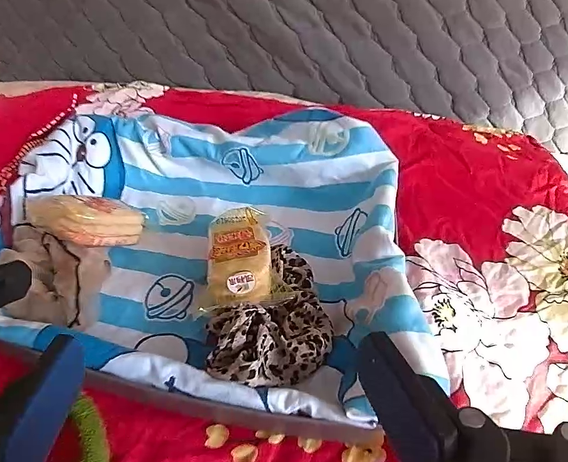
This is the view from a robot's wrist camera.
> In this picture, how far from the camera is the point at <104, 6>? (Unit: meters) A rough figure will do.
Around 0.47 m.
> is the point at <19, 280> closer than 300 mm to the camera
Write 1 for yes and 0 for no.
1
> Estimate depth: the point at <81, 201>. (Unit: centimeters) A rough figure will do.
Close to 23 cm.
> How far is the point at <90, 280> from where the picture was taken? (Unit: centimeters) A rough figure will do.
About 22 cm.
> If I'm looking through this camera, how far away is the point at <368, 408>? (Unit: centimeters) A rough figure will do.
17 cm, roughly.
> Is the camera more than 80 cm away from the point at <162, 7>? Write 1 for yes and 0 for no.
0
